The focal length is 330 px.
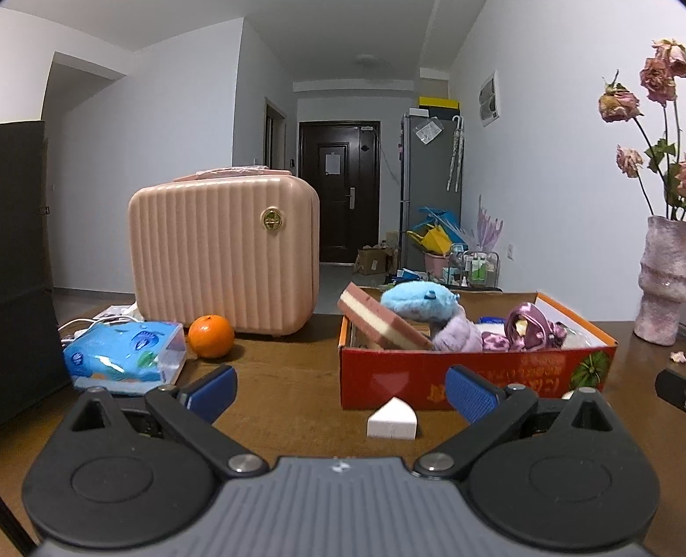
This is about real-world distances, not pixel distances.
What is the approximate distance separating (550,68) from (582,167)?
554 millimetres

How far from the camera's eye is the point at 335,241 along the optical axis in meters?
4.907

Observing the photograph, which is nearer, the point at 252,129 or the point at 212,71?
the point at 212,71

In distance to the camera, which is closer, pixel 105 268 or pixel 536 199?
pixel 536 199

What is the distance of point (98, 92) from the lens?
2395mm

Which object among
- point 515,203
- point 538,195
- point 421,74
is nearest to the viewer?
point 538,195

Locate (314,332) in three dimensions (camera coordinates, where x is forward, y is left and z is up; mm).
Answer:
(512, 44, -86)

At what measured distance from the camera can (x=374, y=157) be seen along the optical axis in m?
4.582

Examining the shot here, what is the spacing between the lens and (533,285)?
1450 millimetres

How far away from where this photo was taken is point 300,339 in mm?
486

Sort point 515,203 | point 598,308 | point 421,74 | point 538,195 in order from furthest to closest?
point 421,74, point 515,203, point 538,195, point 598,308

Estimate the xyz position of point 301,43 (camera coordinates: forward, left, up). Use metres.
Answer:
(2.897, 0.452, 2.577)

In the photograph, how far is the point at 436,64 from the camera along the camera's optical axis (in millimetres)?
3003

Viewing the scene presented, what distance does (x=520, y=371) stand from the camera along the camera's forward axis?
0.290 meters

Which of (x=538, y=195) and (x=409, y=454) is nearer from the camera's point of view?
(x=409, y=454)

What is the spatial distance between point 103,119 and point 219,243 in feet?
11.537

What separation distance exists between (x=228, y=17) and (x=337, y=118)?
2.501m

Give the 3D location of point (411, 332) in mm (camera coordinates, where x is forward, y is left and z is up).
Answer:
(307, -66, -51)

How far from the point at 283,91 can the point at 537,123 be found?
3.396 metres

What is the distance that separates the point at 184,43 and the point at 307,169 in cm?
270.0

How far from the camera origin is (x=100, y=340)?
304 mm

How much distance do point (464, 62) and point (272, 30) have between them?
189.0cm

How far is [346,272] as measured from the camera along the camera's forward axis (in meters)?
4.439
